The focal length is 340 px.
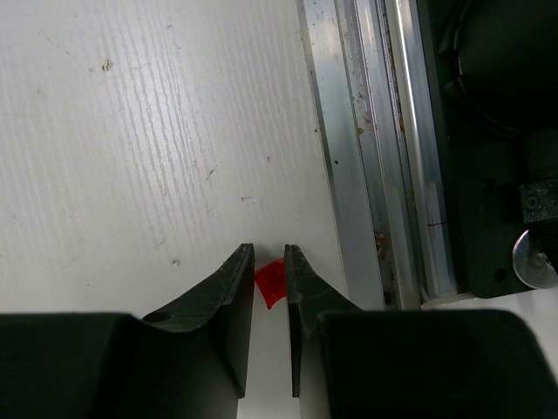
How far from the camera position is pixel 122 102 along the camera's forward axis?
5.64 inches

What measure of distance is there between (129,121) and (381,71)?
115 millimetres

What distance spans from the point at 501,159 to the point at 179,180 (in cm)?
13.6

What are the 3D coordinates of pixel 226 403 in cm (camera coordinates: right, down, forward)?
(-1.3, 4.5, 8.0)

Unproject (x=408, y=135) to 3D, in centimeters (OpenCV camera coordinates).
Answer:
(5.8, -3.6, 15.5)

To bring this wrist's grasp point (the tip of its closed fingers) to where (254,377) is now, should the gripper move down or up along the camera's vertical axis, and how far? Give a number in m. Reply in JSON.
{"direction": "down", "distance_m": 0.060}

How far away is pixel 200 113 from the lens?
145 mm

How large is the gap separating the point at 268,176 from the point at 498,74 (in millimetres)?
91

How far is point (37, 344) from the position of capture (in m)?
0.032

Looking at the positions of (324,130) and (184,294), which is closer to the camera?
(184,294)

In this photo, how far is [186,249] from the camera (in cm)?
15.1

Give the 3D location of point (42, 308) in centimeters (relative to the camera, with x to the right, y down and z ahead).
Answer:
(-10.8, 4.2, 15.2)

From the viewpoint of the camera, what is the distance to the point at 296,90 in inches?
5.69

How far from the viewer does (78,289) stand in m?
0.151

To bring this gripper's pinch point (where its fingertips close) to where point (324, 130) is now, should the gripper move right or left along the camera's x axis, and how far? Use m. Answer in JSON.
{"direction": "right", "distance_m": 0.026}

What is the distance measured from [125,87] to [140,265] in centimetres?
7.7

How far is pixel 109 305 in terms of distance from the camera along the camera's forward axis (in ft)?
0.501

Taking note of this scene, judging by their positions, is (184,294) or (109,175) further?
(109,175)

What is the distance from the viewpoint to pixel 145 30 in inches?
5.53

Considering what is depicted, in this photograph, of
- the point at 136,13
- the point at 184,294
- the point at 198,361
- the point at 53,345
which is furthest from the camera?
the point at 136,13

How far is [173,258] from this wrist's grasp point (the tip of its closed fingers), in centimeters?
4.2

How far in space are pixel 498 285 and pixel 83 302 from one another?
0.602ft

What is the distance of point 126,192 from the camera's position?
0.147m

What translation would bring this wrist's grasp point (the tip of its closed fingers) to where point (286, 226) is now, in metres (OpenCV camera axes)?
(0.008, -0.011, 0.001)

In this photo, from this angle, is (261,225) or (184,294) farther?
(261,225)

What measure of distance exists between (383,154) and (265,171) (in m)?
0.058

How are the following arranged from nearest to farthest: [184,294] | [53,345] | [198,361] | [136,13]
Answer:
[53,345], [198,361], [184,294], [136,13]
